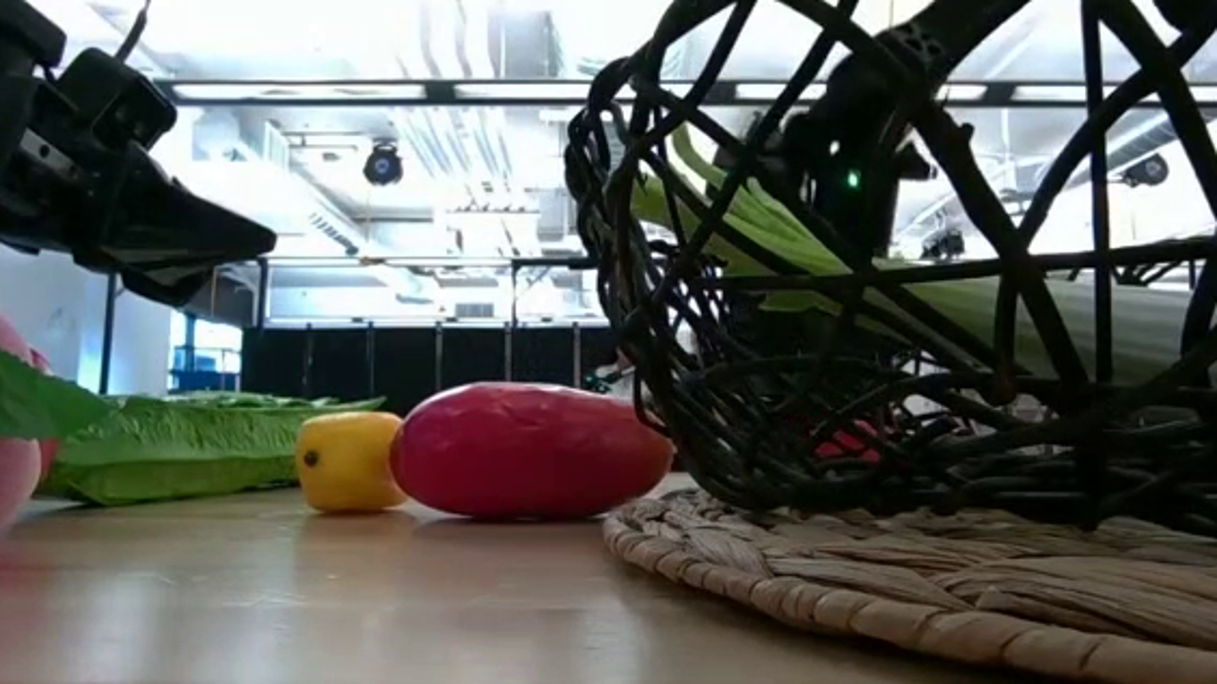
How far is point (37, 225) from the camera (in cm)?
36.2
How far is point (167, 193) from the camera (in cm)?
37.5
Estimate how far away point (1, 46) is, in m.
0.383
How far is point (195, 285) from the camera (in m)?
0.473
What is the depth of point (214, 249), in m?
0.381
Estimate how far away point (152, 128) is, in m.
0.415
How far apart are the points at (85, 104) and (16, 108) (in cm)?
8.4
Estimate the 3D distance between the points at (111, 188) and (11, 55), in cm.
11.7
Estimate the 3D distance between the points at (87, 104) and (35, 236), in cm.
7.7
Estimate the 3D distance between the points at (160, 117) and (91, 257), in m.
0.092
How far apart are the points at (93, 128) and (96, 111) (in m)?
0.010
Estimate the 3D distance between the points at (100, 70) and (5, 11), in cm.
6.2
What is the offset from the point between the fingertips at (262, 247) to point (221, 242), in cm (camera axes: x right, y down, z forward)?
-1.7, -0.1, -1.0
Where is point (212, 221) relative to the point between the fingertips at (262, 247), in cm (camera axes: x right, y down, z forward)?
-2.2, -1.2, -1.0
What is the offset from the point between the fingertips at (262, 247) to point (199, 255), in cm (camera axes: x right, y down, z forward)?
-2.7, 0.7, -1.4
